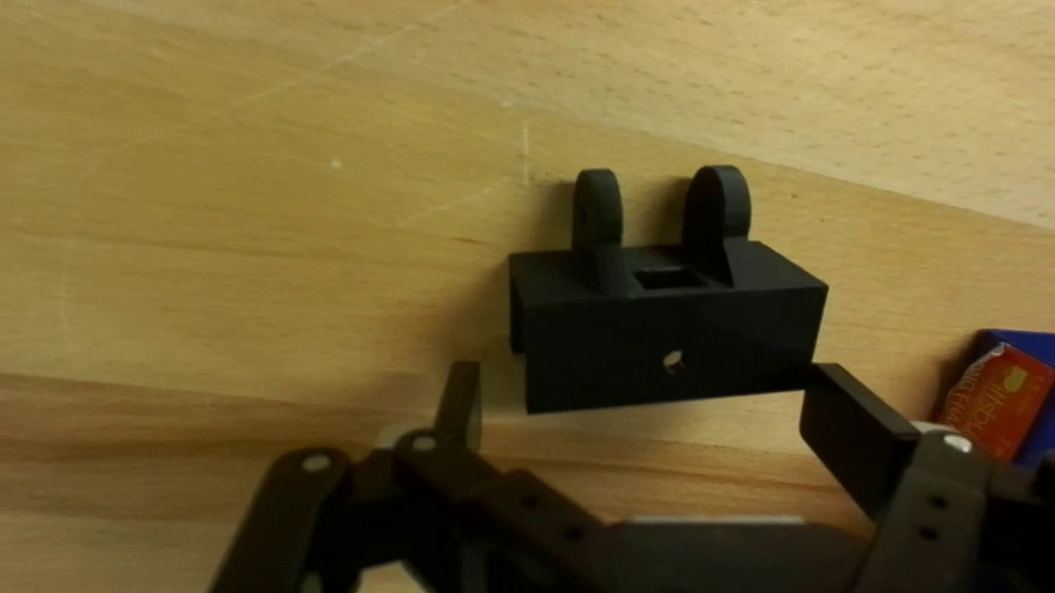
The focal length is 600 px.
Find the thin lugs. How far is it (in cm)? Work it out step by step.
Pixel: (711, 207)
Edge pixels: (714, 257), (721, 165)
Apparent span = √((721 − 714)² + (257 − 165)²) = 92 px
Actual span ≈ 2.3 cm
Distance from the camera = focal length × actual span ÷ apparent span = 600 × 2.3 ÷ 92 = 15.0 cm
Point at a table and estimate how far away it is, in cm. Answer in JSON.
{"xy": [247, 312], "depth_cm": 16.3}
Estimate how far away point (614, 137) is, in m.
0.160
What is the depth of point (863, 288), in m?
0.193
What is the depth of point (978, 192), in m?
0.185
